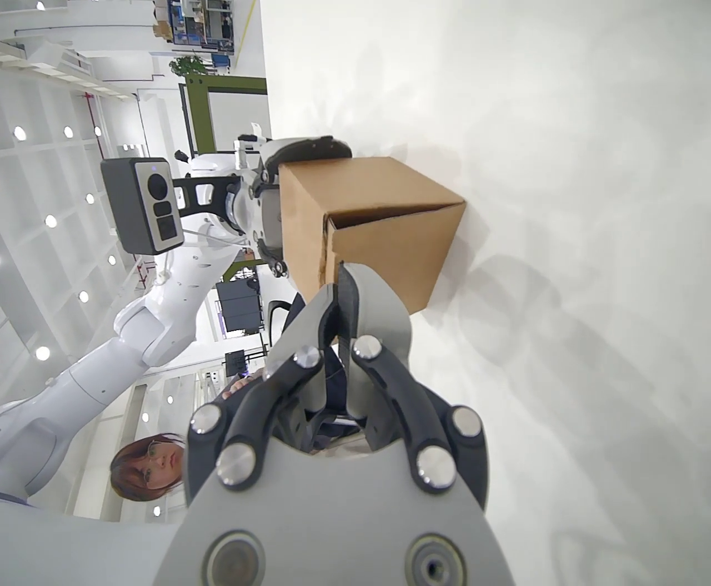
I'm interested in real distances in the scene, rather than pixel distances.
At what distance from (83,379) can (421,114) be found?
0.574 metres

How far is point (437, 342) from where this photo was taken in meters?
0.186

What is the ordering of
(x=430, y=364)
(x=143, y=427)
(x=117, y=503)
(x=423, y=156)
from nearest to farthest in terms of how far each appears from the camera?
(x=423, y=156) → (x=430, y=364) → (x=117, y=503) → (x=143, y=427)

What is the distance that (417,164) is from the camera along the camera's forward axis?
0.169 m

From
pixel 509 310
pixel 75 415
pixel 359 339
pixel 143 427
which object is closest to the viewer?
pixel 359 339

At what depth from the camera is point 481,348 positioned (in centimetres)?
14.8

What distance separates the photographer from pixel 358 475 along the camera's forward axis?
0.055m

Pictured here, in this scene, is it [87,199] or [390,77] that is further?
[87,199]

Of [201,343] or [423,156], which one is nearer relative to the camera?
[423,156]

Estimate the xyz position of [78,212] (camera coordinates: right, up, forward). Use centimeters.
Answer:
(-522.9, 130.5, 477.1)

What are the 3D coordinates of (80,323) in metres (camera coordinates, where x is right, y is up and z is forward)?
(-4.802, -0.788, 4.424)

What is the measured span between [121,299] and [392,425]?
7.352 meters

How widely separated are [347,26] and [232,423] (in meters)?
0.290

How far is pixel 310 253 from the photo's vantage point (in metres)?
0.143

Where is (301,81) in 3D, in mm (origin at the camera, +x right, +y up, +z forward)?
(-57, 249, 319)

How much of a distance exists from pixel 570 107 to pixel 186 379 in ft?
23.210

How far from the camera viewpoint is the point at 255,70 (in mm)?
2953

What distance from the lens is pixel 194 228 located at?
31.9 centimetres

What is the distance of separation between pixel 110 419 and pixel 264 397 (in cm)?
615.2

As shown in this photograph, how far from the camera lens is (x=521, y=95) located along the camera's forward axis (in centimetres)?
10.3

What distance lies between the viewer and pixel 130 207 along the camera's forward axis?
173 mm

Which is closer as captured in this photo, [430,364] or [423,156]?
[423,156]

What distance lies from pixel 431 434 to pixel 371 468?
1.6 cm
